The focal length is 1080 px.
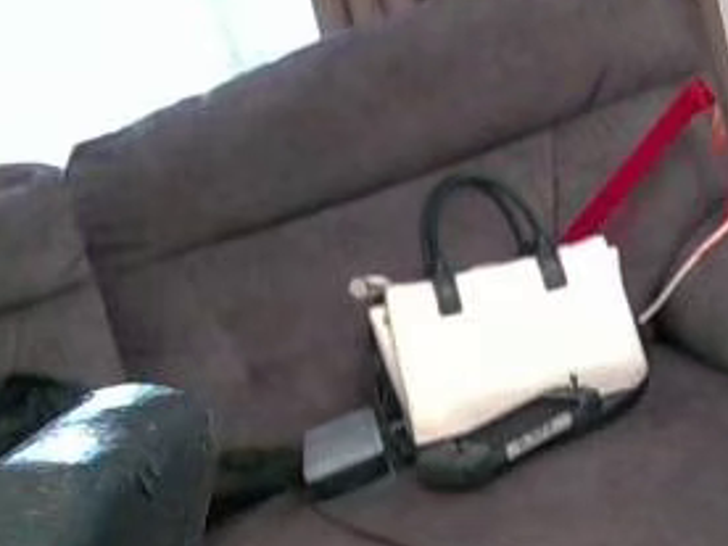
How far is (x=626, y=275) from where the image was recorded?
131.0cm

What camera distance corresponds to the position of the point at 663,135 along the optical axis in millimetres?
1286

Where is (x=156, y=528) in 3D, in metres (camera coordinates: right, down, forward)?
(-0.016, 0.020, 0.085)

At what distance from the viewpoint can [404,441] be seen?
1.149m

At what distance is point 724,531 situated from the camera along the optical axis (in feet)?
2.979

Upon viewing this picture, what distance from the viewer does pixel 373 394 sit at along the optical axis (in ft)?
4.148

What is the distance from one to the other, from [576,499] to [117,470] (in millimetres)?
941

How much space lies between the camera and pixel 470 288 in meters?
1.206

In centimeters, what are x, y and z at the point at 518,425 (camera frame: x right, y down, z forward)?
(15.4, 15.4, 106.2)

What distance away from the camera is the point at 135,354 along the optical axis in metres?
1.338

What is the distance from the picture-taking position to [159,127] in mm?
1403

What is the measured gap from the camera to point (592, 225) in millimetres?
1252

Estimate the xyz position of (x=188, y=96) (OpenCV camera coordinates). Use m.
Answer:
(-0.229, -0.230, 1.451)
